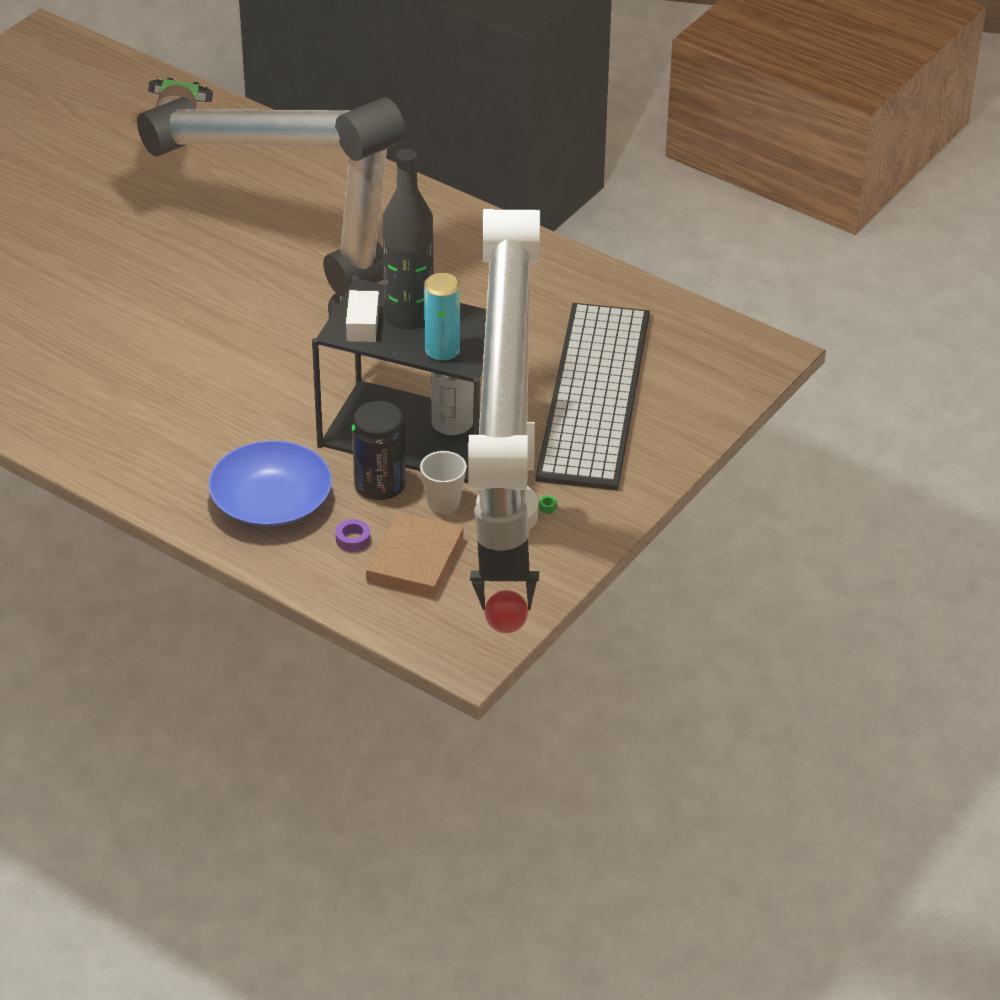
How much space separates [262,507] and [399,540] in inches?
9.20

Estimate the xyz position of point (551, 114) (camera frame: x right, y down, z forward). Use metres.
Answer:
(0.108, -0.807, 5.801)

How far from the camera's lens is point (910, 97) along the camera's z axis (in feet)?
19.588

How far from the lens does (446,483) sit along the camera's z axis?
165.52 inches

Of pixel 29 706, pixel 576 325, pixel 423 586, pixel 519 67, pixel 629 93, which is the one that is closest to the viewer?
pixel 423 586

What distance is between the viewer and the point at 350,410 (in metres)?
4.423

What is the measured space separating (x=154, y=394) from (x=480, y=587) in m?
0.897

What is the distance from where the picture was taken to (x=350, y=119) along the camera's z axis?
4242mm

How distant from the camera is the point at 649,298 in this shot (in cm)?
464.9

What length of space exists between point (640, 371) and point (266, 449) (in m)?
0.636

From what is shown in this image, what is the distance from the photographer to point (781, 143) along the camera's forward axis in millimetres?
6008

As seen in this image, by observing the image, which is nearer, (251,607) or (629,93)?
(251,607)

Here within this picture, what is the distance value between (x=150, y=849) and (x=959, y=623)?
1561 mm

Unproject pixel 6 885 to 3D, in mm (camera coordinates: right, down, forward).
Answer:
(-838, 654, 4704)

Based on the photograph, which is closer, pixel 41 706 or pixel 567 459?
pixel 567 459

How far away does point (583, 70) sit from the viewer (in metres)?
5.841

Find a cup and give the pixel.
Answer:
(443, 480)

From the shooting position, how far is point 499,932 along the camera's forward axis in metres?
4.640

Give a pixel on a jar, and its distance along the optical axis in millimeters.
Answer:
[379,450], 4203 millimeters
